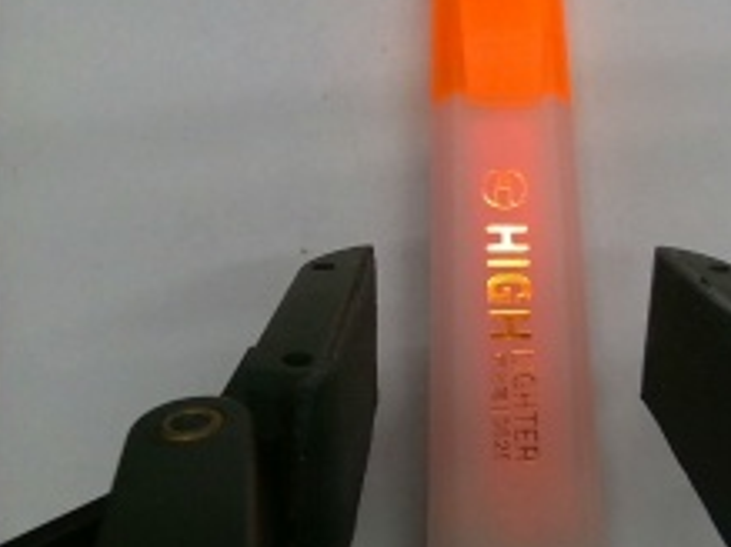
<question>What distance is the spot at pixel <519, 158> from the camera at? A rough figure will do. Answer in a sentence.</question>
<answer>From where the picture was taken, the spot at pixel <519, 158> is about 12 cm away.</answer>
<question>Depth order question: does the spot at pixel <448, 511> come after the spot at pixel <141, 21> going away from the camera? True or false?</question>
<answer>false</answer>
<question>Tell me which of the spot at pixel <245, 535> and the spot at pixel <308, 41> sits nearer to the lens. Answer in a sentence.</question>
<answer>Out of the spot at pixel <245, 535> and the spot at pixel <308, 41>, closest to the camera is the spot at pixel <245, 535>.</answer>
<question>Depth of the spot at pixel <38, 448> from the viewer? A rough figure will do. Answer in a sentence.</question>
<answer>Measured from the camera, the spot at pixel <38, 448> is 12 cm away.</answer>
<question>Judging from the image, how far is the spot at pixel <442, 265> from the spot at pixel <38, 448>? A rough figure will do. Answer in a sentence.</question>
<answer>As the crow flies, the spot at pixel <442, 265> to the spot at pixel <38, 448> is 7 cm.</answer>
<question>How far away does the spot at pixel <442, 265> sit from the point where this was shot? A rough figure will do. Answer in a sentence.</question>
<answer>Measured from the camera, the spot at pixel <442, 265> is 12 cm away.</answer>
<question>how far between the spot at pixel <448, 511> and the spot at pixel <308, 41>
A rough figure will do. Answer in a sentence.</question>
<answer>Between the spot at pixel <448, 511> and the spot at pixel <308, 41>, the distance is 9 cm.</answer>
